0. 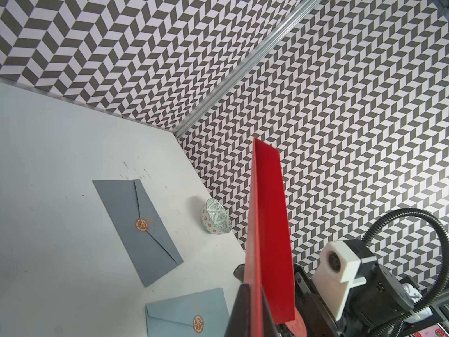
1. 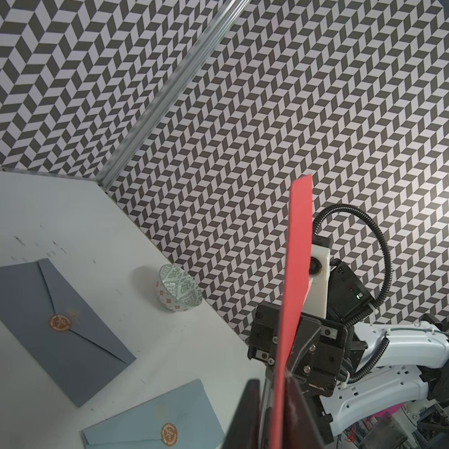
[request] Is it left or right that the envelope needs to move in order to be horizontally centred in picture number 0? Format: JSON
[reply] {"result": "right"}
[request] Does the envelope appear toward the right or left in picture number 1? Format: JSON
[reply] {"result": "left"}
